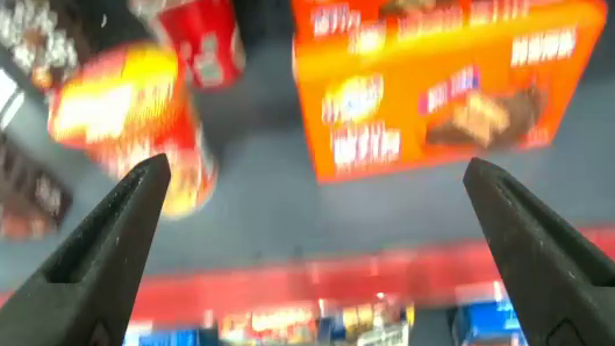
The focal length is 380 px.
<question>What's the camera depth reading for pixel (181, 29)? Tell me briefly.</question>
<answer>Somewhere near 13.7 inches.</answer>
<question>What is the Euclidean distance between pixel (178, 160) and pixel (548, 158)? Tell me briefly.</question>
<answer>That's roughly 10.5 inches.</answer>
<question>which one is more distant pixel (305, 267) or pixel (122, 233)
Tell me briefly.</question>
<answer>Pixel (305, 267) lies farther out.</answer>
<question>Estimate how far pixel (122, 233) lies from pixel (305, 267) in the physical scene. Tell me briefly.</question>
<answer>Straight line: 7.4 inches.</answer>
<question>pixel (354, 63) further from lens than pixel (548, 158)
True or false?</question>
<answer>False.</answer>
